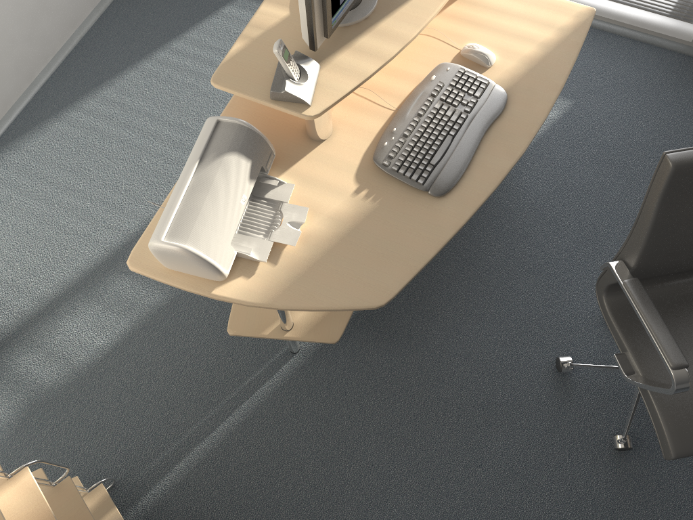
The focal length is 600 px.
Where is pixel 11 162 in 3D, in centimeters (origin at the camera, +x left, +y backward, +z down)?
(150, -270, -44)

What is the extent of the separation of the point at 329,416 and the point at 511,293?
866 mm

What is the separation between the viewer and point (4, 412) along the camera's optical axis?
223 cm

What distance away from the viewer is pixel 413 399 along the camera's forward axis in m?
2.22

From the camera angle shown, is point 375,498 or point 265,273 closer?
point 265,273

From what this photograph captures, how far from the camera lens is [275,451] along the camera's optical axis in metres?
2.15

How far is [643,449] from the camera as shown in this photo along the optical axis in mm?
2133

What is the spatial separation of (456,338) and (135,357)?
1239mm

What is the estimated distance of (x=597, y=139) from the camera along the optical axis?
2.70 metres

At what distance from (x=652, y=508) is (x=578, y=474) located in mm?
258

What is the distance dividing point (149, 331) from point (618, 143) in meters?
2.17

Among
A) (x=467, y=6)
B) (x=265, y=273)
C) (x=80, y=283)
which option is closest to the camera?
(x=265, y=273)

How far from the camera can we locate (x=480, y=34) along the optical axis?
6.57 feet

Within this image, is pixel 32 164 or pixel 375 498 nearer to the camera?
pixel 375 498

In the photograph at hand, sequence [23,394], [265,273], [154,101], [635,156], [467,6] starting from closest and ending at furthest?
1. [265,273]
2. [467,6]
3. [23,394]
4. [635,156]
5. [154,101]

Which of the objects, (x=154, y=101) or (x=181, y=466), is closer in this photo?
(x=181, y=466)

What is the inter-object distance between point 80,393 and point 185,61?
1634mm

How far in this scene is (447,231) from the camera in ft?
5.55

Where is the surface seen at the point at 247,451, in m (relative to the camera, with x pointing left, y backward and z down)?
(0.36, -2.15, 0.69)

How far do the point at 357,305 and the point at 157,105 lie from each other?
174cm

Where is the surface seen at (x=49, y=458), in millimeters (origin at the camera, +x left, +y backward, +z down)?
(1064, -2152, 712)

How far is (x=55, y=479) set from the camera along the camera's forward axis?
212 cm

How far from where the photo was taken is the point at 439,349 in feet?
7.55
